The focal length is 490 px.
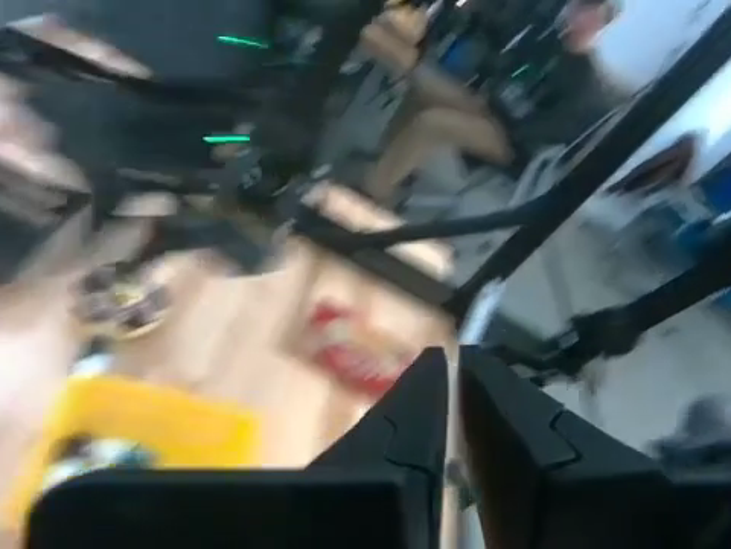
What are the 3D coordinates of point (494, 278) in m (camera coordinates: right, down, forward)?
(0.206, 0.006, 0.771)

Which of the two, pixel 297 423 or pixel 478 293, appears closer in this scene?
pixel 297 423

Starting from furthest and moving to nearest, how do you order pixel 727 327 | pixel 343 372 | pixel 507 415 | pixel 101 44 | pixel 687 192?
pixel 727 327 > pixel 687 192 > pixel 101 44 > pixel 343 372 > pixel 507 415

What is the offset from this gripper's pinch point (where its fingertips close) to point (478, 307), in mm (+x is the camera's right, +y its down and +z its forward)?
(160, 32, 660)

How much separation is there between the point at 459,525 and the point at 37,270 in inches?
20.59

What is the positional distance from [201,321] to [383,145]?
2219 mm

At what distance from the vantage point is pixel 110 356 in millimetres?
492

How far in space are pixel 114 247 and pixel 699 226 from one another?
13.962ft

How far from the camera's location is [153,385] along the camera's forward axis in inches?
19.43

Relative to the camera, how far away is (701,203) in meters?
3.988

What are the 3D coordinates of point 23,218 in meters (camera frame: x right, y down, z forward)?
(-0.344, -0.056, 0.529)

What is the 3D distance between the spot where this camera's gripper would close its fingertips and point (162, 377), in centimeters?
46.0

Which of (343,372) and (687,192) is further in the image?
(687,192)

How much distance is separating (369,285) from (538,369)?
360mm

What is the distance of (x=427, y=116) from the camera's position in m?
2.355

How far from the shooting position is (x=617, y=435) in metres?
2.473

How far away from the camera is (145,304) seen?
1.693ft

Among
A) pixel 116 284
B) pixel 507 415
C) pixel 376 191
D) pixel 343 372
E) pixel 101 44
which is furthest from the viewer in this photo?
pixel 376 191

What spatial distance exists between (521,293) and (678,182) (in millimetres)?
2298

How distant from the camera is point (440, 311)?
2.709 ft

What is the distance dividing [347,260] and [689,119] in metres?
4.253

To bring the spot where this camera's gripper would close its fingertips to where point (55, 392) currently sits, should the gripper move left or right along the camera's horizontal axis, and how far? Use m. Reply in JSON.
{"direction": "left", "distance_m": 0.285}

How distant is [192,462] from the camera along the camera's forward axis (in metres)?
0.460

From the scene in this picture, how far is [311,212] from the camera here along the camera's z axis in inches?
31.00

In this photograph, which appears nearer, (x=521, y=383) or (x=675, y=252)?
(x=521, y=383)

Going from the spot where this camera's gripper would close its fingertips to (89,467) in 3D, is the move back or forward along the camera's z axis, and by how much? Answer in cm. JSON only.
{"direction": "forward", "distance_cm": 30.2}

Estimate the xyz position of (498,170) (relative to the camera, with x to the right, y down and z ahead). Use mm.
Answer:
(715, -556, 2585)
